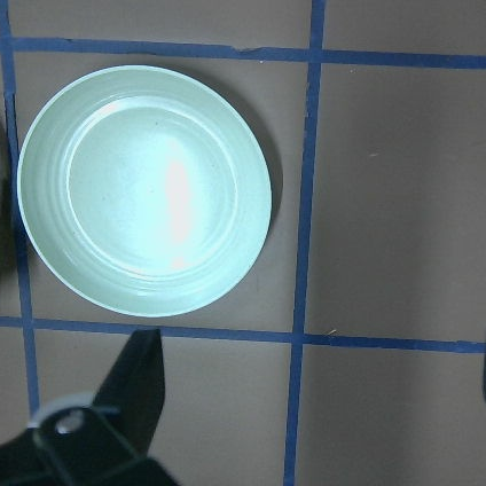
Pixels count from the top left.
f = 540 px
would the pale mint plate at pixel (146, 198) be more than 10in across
No.
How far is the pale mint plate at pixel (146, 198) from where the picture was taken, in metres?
0.429m, roughly.
